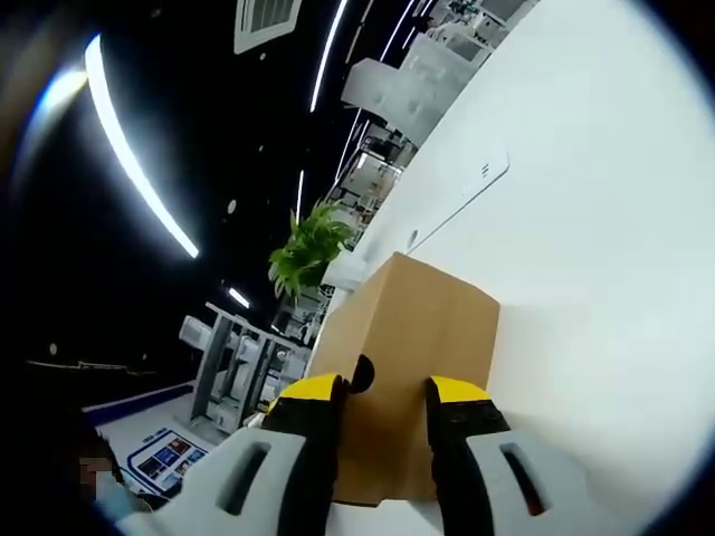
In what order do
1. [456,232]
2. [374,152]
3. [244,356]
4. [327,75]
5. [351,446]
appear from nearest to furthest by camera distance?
[351,446]
[456,232]
[244,356]
[327,75]
[374,152]

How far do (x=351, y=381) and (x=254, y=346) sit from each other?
259.0 centimetres

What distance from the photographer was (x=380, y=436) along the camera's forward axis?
0.098 meters

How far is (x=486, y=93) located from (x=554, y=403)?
531mm

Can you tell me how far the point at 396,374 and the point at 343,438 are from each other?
43 millimetres

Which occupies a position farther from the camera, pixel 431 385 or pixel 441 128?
pixel 441 128

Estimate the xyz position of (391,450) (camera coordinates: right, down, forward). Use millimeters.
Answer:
(9, 93, 96)

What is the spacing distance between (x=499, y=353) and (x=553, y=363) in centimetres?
4.8

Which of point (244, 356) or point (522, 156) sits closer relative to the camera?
point (522, 156)

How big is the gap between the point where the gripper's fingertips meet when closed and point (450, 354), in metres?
0.035

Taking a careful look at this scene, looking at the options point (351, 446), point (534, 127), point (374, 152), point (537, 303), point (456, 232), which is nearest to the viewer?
point (351, 446)

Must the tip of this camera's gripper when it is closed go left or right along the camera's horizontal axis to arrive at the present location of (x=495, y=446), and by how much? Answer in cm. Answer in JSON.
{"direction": "right", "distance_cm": 2.6}

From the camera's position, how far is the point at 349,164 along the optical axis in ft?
19.486

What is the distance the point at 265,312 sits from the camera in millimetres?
5015

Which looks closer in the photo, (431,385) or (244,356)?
(431,385)

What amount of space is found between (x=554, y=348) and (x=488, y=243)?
133 millimetres

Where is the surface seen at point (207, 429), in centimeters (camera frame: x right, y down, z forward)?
(-195.1, 182.5, 173.5)

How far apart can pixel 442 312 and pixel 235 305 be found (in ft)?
16.019

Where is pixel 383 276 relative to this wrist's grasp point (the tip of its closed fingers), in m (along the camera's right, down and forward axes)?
(-0.006, -0.053, 0.007)

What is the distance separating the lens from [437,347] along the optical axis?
12.7 cm

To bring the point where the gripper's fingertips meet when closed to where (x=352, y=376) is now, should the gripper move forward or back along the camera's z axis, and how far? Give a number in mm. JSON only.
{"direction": "back", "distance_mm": 21}

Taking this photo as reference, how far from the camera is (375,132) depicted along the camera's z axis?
5.125m

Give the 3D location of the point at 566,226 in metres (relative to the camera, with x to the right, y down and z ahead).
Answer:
(0.132, -0.032, 0.120)

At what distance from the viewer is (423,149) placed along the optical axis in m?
0.752

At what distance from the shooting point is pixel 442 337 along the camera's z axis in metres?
0.132

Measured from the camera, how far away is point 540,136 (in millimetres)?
166

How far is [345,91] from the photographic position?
4.230 m
